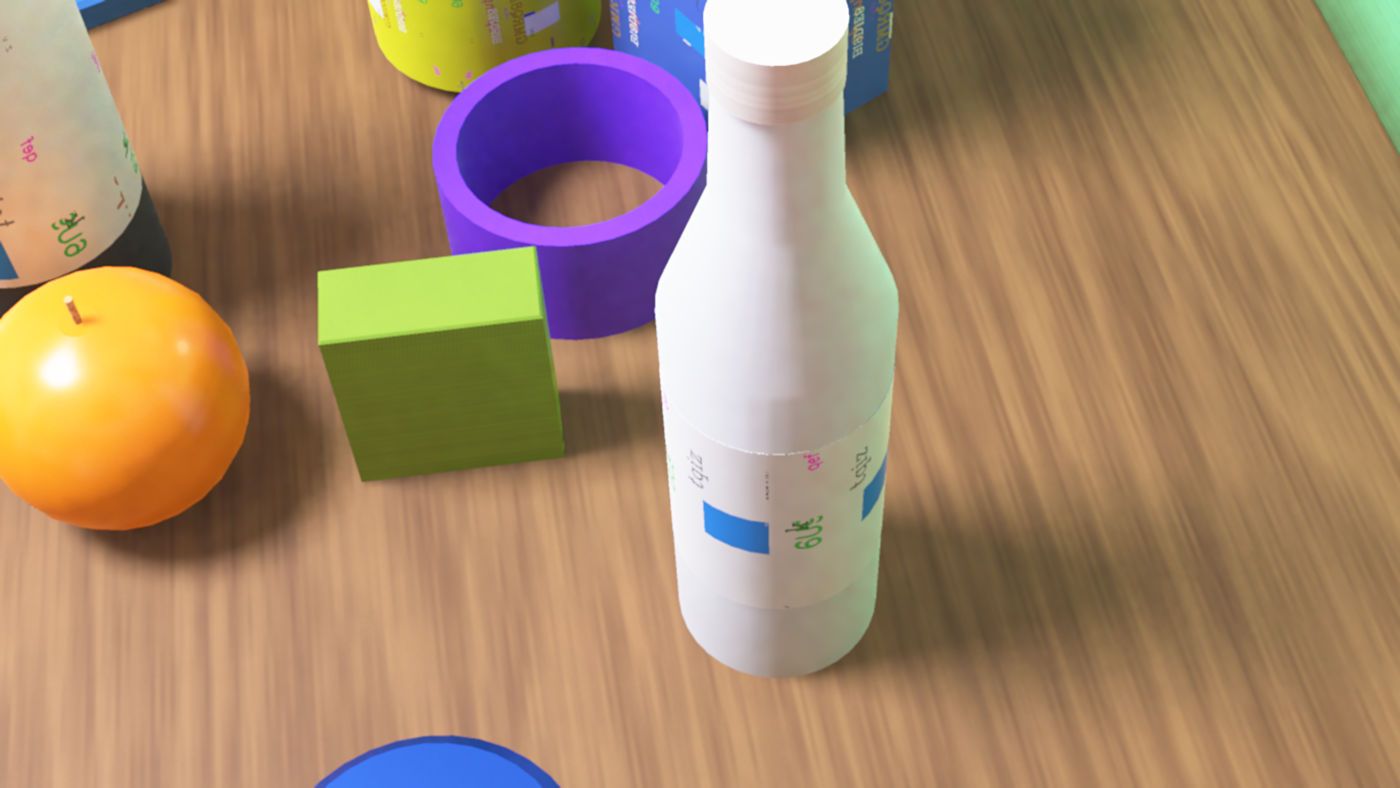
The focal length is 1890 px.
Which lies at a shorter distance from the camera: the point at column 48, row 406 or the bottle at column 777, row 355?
the bottle at column 777, row 355

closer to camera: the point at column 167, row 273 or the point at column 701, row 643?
the point at column 701, row 643

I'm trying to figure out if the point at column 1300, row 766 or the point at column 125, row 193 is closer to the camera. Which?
the point at column 1300, row 766

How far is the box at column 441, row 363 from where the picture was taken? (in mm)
563mm

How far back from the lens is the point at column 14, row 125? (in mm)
561mm

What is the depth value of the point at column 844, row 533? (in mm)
506mm

